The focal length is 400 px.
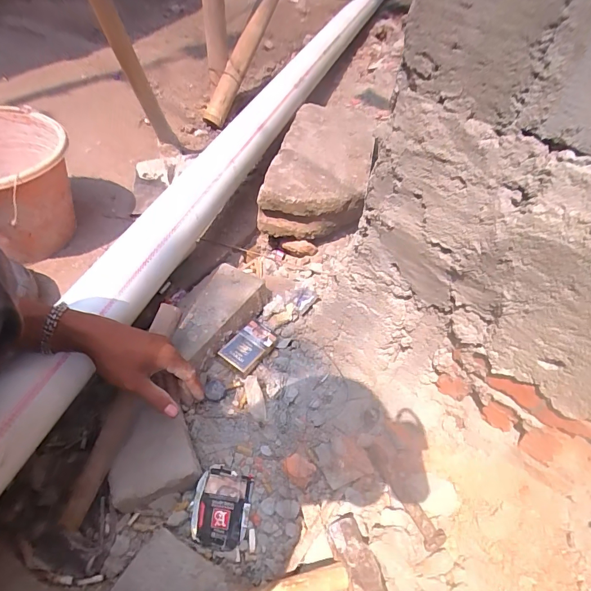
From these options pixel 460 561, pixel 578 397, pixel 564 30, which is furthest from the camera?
pixel 460 561

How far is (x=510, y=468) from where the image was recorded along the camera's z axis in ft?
1.693

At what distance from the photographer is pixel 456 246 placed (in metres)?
0.373

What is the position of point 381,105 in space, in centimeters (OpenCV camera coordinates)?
(22.4, -49.6, 104.1)

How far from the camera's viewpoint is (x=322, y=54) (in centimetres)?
105.6

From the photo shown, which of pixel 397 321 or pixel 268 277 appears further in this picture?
pixel 268 277

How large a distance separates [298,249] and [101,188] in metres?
0.491

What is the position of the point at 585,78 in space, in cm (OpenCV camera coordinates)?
(19.1, -14.3, 26.2)

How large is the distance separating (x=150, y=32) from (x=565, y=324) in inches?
80.85

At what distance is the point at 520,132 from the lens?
0.305 m

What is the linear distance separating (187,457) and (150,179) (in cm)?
67.0

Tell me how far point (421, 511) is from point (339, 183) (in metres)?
0.551

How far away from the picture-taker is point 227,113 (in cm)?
106.2

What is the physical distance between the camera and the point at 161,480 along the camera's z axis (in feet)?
1.635

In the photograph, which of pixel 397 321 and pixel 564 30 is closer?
pixel 564 30

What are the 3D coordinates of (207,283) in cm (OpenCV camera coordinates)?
(-15.6, -2.1, 70.5)

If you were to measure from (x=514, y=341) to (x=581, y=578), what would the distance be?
32.3 cm

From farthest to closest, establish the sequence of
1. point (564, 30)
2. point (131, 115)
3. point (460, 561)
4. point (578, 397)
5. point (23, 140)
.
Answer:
point (131, 115)
point (23, 140)
point (460, 561)
point (578, 397)
point (564, 30)

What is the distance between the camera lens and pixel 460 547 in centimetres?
48.9

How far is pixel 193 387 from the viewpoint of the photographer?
51.1 centimetres

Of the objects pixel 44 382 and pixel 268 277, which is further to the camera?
pixel 268 277

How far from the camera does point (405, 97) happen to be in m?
0.354

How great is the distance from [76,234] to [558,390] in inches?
32.92
